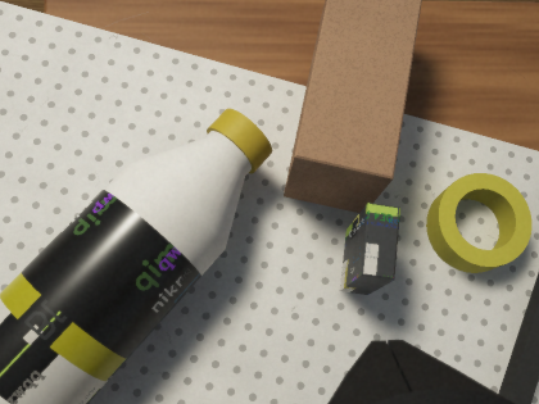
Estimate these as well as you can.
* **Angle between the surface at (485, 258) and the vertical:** 89 degrees
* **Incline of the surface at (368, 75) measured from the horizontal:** 0 degrees
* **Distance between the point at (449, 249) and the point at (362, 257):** 2.5 inches
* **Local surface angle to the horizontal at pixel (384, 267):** 0 degrees
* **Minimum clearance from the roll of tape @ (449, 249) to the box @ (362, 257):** 1.2 inches
